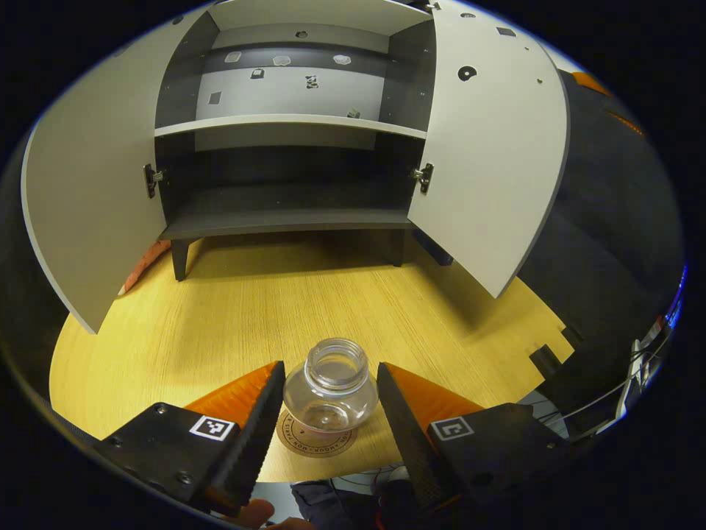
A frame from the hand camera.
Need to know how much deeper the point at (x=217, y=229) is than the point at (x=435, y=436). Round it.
It's 24 cm farther away.
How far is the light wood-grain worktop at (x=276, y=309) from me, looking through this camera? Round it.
34 cm or so.
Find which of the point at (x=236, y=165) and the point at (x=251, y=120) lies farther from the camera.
The point at (x=236, y=165) is farther.
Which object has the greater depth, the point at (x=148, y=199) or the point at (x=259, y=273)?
The point at (x=259, y=273) is more distant.
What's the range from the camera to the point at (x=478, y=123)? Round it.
Around 22 cm.
